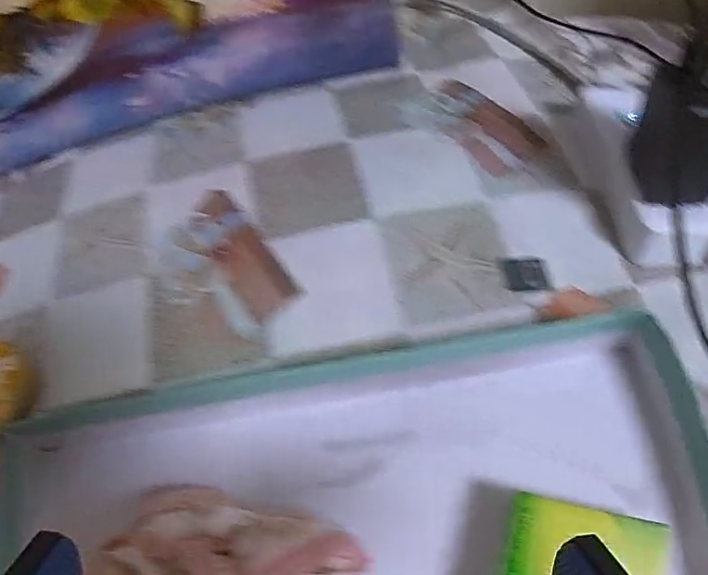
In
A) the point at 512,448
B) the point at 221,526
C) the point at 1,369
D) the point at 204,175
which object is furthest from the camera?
the point at 204,175

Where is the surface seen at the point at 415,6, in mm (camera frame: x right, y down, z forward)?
(55, -240, 442)

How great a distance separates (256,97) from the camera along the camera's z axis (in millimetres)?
383

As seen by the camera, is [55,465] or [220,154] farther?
[220,154]

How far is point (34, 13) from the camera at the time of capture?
30.9 cm

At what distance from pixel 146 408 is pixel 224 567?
80 millimetres

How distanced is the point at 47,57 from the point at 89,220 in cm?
13.0

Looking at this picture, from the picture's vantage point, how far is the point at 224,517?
19.3 cm

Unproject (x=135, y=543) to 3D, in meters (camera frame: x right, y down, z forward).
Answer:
(-0.080, 0.093, 0.183)

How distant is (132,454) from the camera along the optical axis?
23.5cm

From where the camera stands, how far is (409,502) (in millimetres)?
216

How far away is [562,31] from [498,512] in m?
0.37

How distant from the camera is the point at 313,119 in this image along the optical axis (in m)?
0.36

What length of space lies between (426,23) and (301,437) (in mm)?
347

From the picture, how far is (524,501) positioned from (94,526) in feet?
0.60

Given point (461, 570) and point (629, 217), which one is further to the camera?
point (629, 217)

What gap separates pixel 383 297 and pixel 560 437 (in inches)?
4.17

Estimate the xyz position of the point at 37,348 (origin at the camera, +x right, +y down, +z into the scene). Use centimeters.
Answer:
(-17.4, 2.9, 27.8)

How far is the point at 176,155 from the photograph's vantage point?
353 millimetres

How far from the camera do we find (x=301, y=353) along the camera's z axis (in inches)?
10.28

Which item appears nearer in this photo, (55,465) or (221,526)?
(221,526)

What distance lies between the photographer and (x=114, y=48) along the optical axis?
34.2 cm

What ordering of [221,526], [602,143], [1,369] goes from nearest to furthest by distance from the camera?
[221,526]
[1,369]
[602,143]
